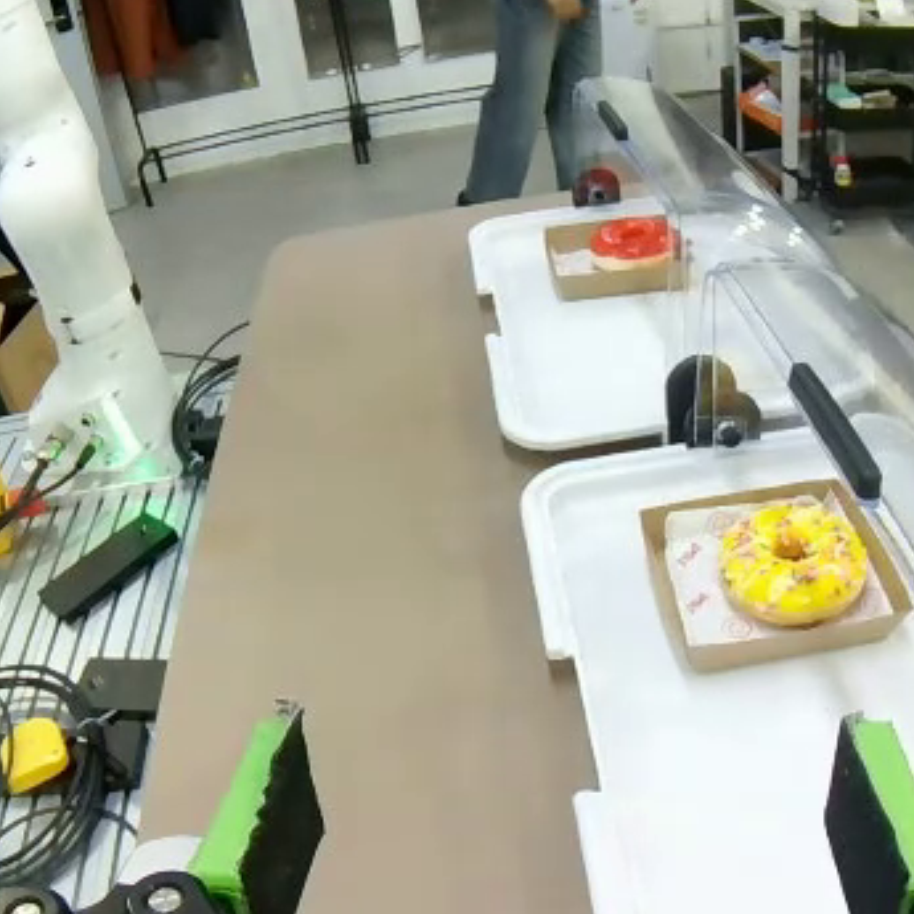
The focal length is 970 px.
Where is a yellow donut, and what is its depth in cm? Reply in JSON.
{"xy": [796, 565], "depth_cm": 57.4}
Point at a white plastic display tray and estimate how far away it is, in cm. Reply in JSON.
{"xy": [576, 366], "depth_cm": 83.8}
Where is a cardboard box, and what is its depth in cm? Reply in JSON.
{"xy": [830, 637], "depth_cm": 54.8}
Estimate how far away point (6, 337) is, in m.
2.31
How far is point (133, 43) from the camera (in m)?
3.35
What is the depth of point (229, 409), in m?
0.87
